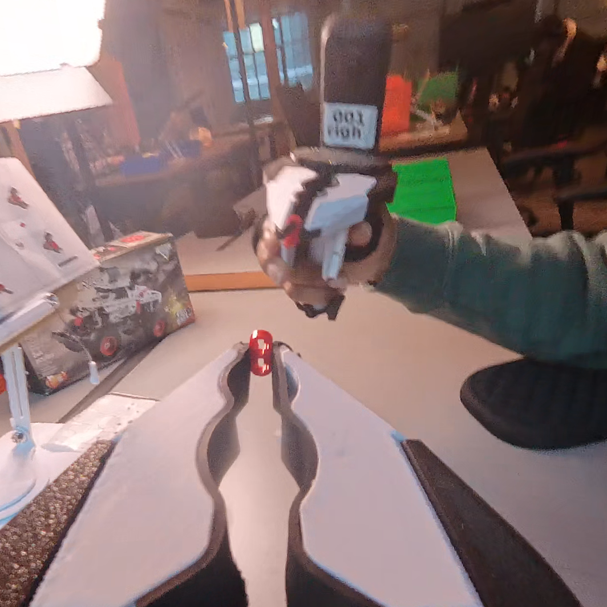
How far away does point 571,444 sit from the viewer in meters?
0.385

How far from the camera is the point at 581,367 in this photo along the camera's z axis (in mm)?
461

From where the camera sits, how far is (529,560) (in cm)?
6.7

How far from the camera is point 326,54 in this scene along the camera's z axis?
14.03 inches

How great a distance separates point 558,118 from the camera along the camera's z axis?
3.676 metres

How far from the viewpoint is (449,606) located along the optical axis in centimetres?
5.9

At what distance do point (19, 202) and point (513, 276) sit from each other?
0.466m

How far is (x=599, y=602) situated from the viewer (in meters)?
0.259

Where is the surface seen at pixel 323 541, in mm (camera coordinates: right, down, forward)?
(3, 39, 69)

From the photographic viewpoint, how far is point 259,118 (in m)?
5.184

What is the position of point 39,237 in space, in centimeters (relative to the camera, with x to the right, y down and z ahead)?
(-26.1, -5.9, 45.5)

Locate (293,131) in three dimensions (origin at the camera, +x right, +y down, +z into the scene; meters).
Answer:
(-0.094, -1.096, 3.456)

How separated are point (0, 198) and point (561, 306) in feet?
1.704

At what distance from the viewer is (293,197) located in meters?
0.285
